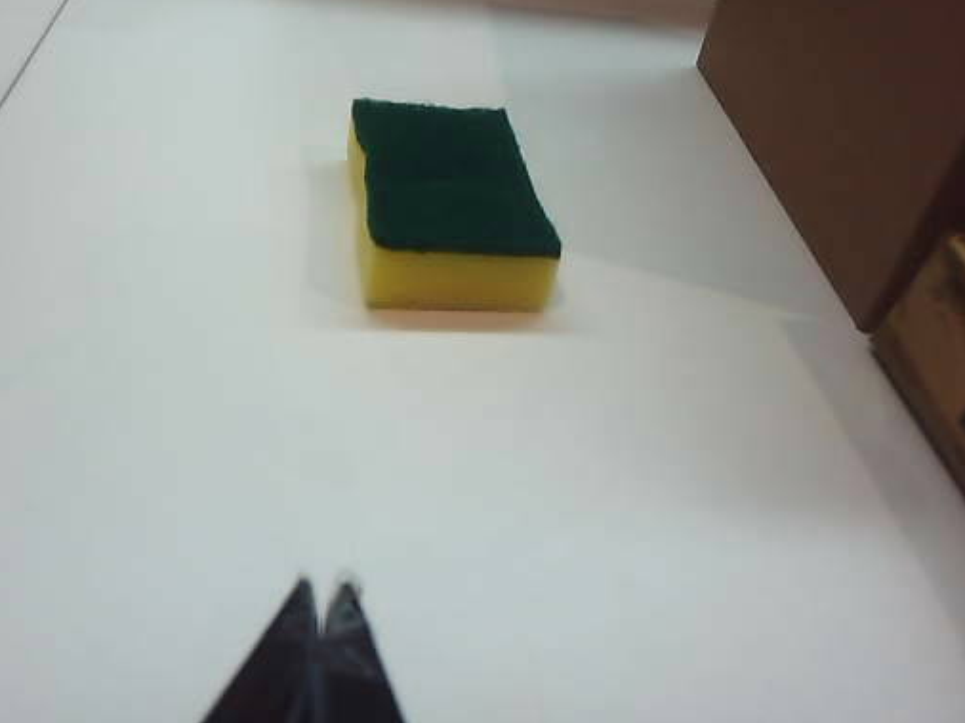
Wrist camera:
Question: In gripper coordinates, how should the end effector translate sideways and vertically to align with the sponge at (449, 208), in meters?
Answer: 0.022 right, 0.056 down

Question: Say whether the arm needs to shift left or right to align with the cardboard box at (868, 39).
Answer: right

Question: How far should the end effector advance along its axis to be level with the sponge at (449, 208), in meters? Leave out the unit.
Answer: 0.225

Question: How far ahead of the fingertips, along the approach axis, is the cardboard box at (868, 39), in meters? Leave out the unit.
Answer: 0.284

